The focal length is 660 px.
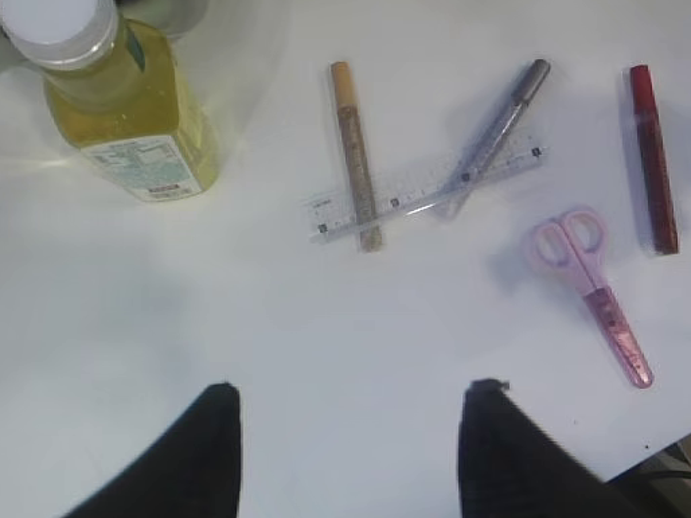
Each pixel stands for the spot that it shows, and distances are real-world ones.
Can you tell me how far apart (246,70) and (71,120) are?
0.172m

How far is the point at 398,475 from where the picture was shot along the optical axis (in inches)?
16.41

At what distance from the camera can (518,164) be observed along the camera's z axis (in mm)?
445

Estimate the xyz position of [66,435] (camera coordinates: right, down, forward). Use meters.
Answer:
(-0.173, 0.109, 0.411)

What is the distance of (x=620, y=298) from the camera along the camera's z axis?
0.438 m

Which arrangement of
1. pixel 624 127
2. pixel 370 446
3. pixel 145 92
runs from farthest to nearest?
1. pixel 624 127
2. pixel 370 446
3. pixel 145 92

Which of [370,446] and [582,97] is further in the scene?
[582,97]

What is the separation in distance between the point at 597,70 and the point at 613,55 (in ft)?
0.052

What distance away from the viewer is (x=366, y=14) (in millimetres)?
457

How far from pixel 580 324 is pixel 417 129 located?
167 mm

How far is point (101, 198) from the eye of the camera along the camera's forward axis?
17.02 inches

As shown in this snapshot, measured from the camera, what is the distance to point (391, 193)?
0.439 metres

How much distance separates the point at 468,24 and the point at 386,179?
0.408 feet

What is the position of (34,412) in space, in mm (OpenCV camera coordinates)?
(-193, 95, 412)

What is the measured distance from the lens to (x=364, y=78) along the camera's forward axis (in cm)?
45.1

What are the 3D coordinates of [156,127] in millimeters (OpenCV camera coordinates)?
(-88, -61, 308)

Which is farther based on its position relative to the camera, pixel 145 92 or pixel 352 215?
pixel 352 215

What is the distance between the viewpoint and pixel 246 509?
41.0 cm

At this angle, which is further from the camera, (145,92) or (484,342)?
(484,342)

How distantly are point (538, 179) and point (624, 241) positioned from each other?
6.9cm

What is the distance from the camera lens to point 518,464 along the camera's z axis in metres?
0.089

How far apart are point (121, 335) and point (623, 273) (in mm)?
328

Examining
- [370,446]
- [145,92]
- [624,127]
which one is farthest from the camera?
[624,127]
